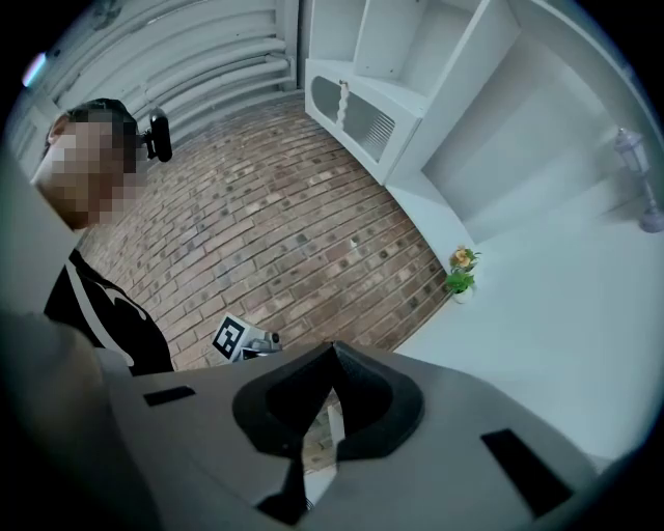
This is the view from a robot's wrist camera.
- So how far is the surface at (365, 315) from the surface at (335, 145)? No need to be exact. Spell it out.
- Ninety-one centimetres.
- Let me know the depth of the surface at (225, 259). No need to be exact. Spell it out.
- Fifty-six centimetres.
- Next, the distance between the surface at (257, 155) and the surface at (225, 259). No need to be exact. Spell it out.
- Fifty-nine centimetres.
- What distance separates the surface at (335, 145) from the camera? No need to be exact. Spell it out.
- Seventy-seven centimetres.
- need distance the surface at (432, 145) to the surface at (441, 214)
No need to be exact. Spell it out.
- Twenty-eight centimetres.
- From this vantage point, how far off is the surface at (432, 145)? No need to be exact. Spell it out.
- Forty-five centimetres.
